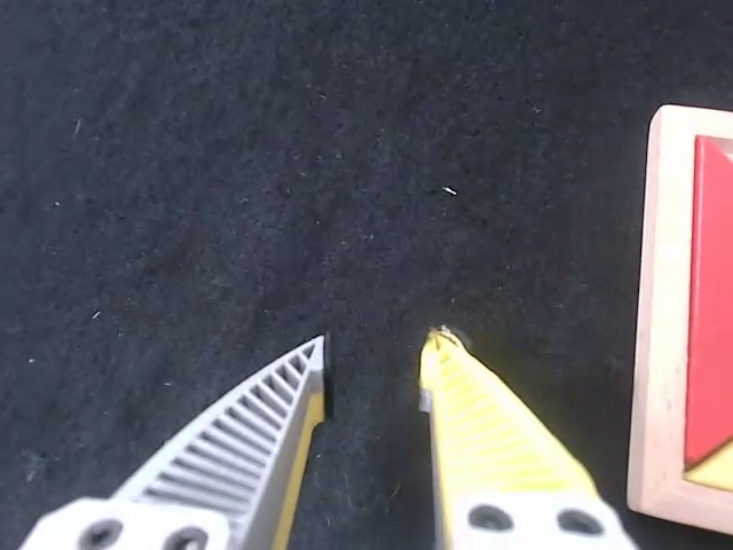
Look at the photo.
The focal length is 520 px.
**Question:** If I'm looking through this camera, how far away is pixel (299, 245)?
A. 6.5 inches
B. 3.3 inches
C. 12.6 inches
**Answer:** A.

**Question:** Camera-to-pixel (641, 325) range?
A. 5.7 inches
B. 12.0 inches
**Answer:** A.

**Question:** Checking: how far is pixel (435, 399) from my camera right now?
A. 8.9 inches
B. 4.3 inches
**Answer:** B.

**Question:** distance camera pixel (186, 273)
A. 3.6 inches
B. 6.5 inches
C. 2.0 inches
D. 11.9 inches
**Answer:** B.

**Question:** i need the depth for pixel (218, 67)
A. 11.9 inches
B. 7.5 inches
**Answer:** B.

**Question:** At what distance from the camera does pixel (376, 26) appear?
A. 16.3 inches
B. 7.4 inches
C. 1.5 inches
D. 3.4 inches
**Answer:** B.

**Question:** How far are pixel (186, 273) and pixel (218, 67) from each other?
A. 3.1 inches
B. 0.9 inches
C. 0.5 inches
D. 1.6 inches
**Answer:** A.

